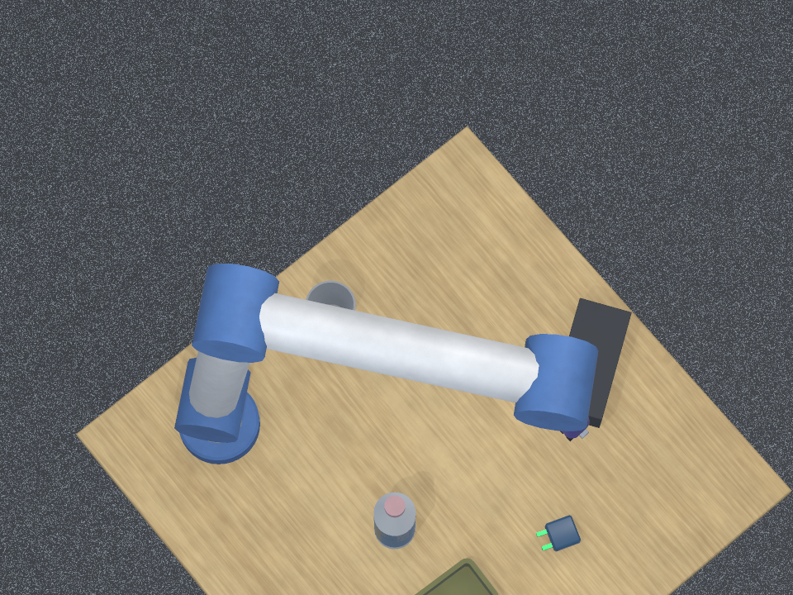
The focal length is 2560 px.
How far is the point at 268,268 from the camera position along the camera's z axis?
476.0 cm

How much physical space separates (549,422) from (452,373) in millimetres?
145

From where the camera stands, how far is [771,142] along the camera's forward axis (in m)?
4.831

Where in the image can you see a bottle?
(394,521)

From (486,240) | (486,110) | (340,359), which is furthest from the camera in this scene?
(486,110)

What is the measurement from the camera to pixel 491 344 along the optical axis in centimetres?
324.2

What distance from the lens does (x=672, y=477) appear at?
385.3cm

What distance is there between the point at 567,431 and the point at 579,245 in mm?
1427

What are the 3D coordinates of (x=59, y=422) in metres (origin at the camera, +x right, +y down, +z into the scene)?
(-0.616, 0.229, 4.678)

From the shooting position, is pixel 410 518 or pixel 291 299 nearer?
pixel 291 299

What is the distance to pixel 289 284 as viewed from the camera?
3937 mm

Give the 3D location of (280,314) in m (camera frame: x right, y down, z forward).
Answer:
(-0.146, 0.021, 3.209)

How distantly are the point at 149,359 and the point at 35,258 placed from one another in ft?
0.961

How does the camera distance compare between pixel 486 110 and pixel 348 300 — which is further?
pixel 486 110

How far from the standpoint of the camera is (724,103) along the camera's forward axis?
191.04 inches

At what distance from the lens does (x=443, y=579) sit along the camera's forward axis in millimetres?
3785

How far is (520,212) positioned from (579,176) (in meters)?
0.860

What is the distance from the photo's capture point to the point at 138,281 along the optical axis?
15.595 ft
